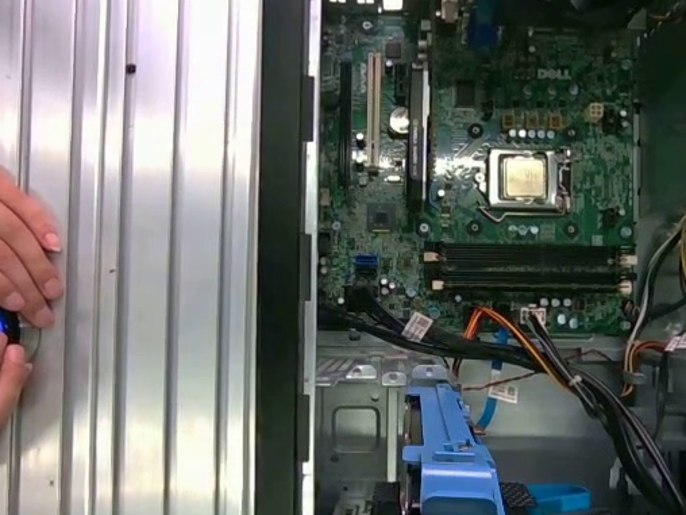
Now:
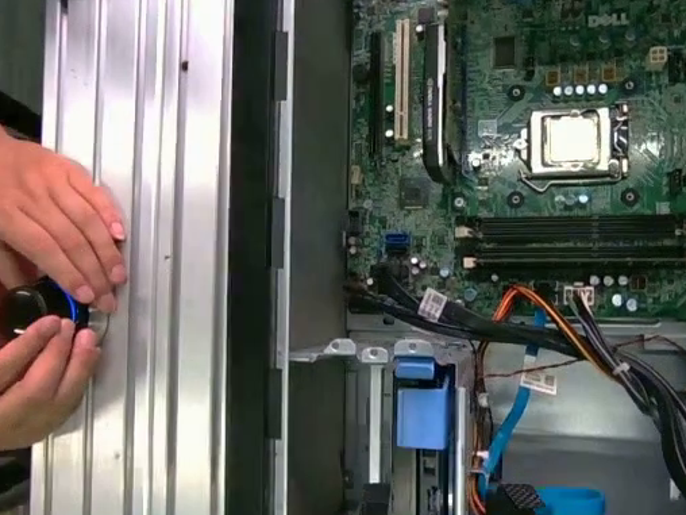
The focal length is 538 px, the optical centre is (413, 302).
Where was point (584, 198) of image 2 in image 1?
[534, 228]
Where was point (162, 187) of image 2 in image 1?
[105, 195]
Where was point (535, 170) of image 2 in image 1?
[492, 202]
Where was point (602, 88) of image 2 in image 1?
[550, 134]
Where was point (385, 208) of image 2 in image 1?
[353, 230]
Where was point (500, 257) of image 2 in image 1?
[464, 280]
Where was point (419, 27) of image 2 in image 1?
[388, 62]
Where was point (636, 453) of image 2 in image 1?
[579, 449]
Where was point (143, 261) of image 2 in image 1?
[83, 273]
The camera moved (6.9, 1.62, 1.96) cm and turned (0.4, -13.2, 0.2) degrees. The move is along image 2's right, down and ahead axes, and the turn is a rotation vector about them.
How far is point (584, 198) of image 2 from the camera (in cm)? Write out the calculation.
Same point in image 1: (534, 228)
Lens distortion: small
Without the rotation = (534, 228) rotated by (-0.4, 13.2, -0.2) degrees = (673, 225)
Parallax in x = 673 - 584 = 89 px
Pixels from centre = 673 - 413 = 260 px
Depth = (focal length * move right - pixels from centre * move ahead) / parallax = (538 * 6.9 - 260 * 1.96) / 89 = (3712.2 - 509.6) / 89 = 3202.6 / 89 = 36.0 cm
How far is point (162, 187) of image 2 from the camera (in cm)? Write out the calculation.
Same point in image 1: (105, 195)
Lens distortion: small
Without the rotation = (105, 195) rotated by (-0.4, 13.2, -0.2) degrees = (253, 210)
Parallax in x = 253 - 162 = 91 px
Pixels from centre = 253 - 413 = -160 px
Depth = (focal length * move right - pixels from centre * move ahead) / parallax = (538 * 6.9 - (-160) * 1.96) / 91 = (3712.2 - (-313.6)) / 91 = 4025.8 / 91 = 44.2 cm
